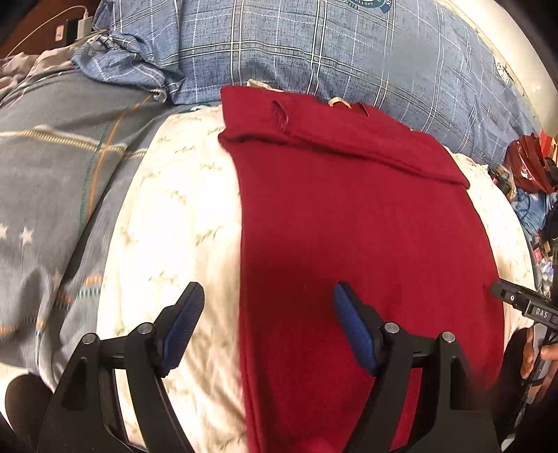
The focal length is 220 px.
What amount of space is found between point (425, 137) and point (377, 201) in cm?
26.1

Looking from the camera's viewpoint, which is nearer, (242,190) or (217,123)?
(242,190)

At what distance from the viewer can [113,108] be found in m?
0.198

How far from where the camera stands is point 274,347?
0.371 ft

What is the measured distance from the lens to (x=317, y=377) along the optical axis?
105mm

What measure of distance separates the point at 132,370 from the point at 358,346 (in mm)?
86

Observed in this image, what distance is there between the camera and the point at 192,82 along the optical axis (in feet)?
1.045

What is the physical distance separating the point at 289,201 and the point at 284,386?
137 mm

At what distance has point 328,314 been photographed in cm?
12.7

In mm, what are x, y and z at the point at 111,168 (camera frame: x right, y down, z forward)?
(-180, -67, 190)

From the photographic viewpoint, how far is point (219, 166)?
19.7cm

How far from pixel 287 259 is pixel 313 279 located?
0.023 metres

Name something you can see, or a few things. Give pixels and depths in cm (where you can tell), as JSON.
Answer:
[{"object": "tan neck label", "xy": [337, 100], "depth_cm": 33.2}, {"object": "blue checked cushion", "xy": [314, 45], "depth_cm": 27.9}, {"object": "dark red garment", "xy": [352, 223], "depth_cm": 17.1}, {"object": "white charger", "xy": [83, 25]}]

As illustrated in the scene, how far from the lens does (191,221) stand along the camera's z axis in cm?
16.0

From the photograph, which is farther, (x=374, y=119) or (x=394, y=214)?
(x=374, y=119)

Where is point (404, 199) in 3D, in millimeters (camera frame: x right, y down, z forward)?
(148, -30, 199)

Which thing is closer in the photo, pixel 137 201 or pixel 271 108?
pixel 137 201

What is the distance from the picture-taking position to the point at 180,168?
195 millimetres
